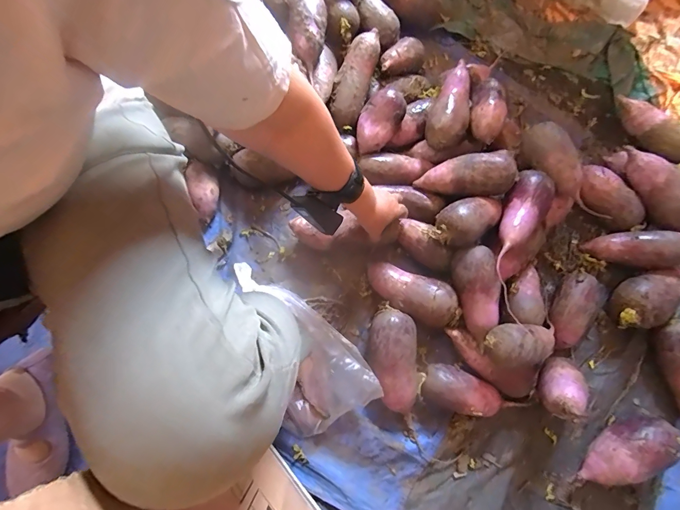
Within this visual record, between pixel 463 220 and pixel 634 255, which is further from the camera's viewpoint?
pixel 634 255

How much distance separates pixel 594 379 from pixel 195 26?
0.768 metres

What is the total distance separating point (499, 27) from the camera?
2.607 ft

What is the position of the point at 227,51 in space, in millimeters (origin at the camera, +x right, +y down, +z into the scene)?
(-69, -124, 218)

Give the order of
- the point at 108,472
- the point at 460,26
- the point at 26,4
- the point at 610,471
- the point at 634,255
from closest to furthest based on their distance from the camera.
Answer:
the point at 26,4 → the point at 108,472 → the point at 610,471 → the point at 634,255 → the point at 460,26

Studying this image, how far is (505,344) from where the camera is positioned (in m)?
0.520

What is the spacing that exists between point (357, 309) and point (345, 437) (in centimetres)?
21.5

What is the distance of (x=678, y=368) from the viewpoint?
1.935 feet

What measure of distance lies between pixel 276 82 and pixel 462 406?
529mm

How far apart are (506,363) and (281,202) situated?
48.5 cm

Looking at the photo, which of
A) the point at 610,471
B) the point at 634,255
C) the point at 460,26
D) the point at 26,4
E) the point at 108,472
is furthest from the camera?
the point at 460,26

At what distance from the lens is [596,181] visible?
67.8 centimetres

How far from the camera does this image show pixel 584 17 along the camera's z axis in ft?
2.658

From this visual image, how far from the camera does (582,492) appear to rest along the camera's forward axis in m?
0.577

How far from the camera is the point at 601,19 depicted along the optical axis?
2.620 ft

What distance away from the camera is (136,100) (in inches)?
14.88

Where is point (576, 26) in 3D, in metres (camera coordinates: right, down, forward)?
(0.531, -0.513, 0.799)

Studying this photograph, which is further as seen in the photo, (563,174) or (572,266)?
(572,266)

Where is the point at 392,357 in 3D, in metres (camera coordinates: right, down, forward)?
(0.081, 0.158, 0.551)

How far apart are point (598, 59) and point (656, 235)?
425mm

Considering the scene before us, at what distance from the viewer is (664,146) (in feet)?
2.319

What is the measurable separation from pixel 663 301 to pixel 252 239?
28.10 inches

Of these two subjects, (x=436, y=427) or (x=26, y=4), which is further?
(x=436, y=427)
